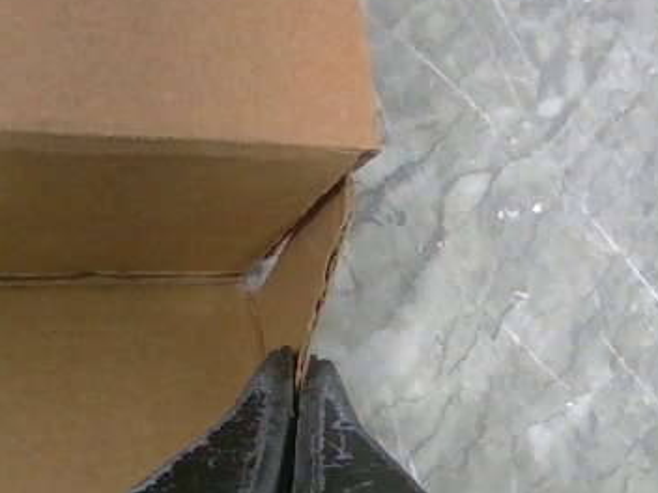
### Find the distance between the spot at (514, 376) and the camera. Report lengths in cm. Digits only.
19.4

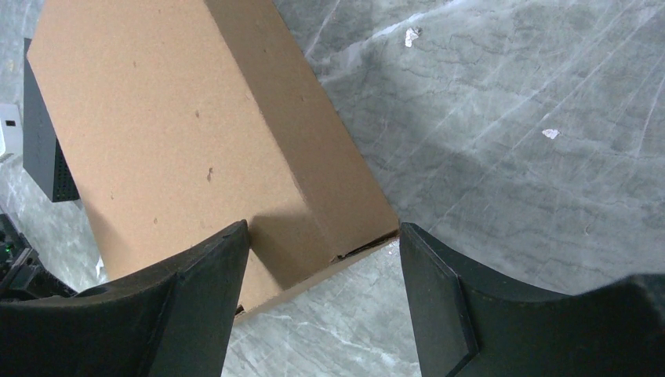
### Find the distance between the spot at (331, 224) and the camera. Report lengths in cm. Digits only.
12.7

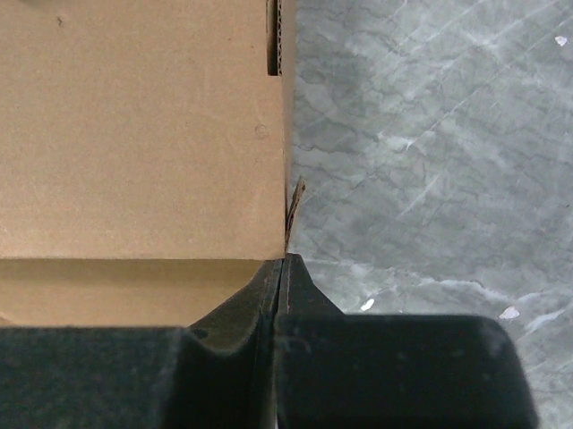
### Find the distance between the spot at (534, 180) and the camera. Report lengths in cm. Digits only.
18.4

